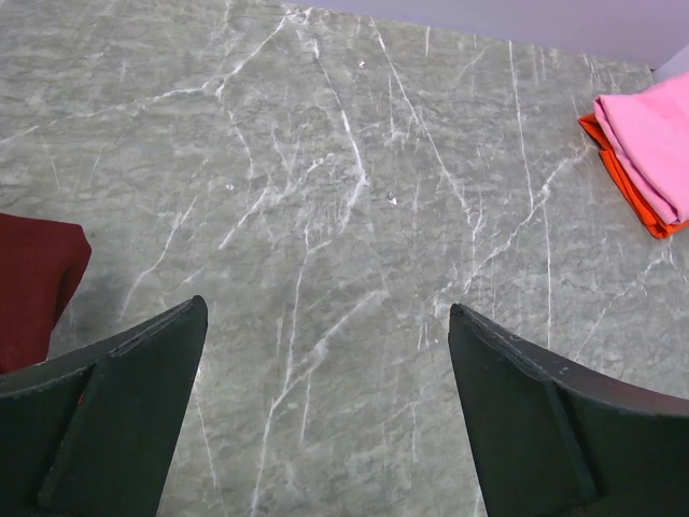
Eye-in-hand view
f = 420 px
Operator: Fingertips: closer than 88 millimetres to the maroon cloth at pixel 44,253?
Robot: no
